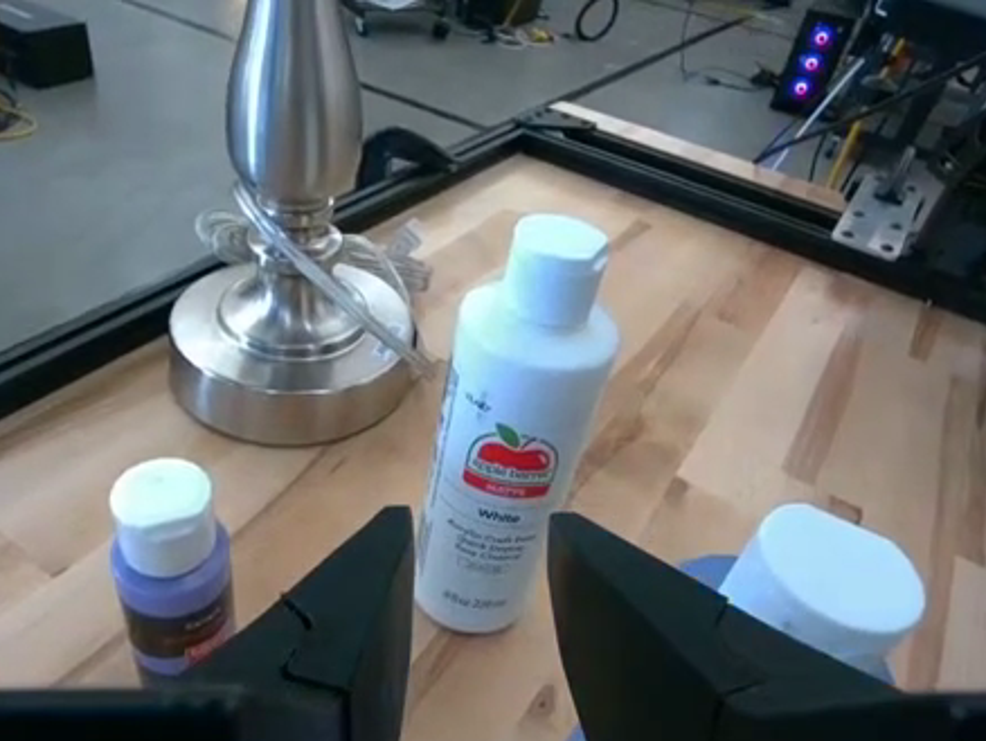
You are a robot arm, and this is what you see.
Q1. Shove the small purple bottle seen at [167, 566] away from the white bottle seen at [516, 429]: does it go right or left in this picture?
A1. left

Q2. If I'm looking into the lens and want the white bottle seen at [516, 429] moved next to the small purple bottle seen at [167, 566], do I move it to my right or left?
A2. right

